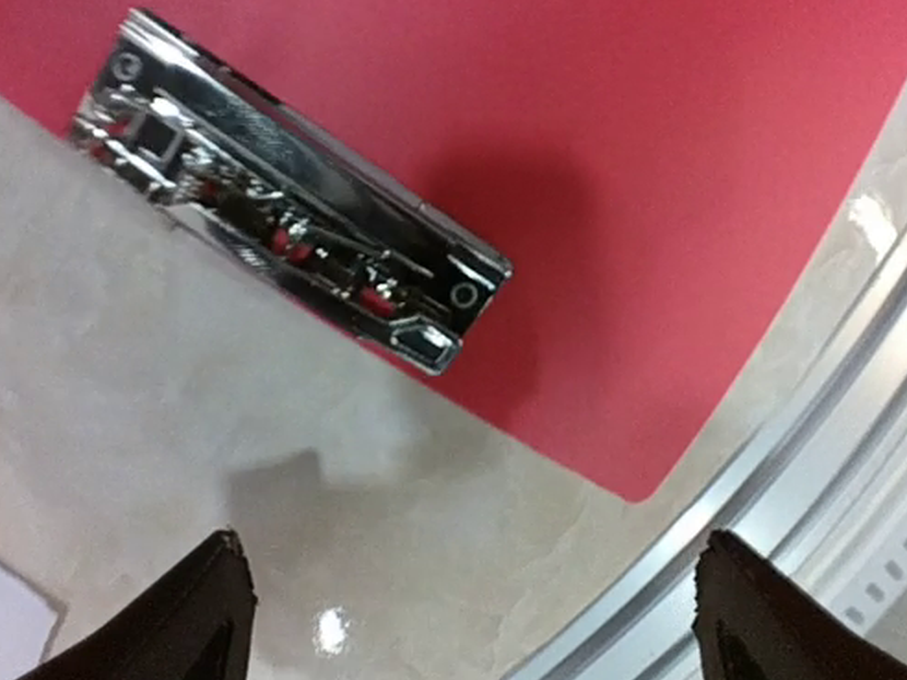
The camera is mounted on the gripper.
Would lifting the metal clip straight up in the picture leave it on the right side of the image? No.
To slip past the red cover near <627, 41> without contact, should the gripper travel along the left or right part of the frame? Left.
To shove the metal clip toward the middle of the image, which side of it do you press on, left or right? Left.
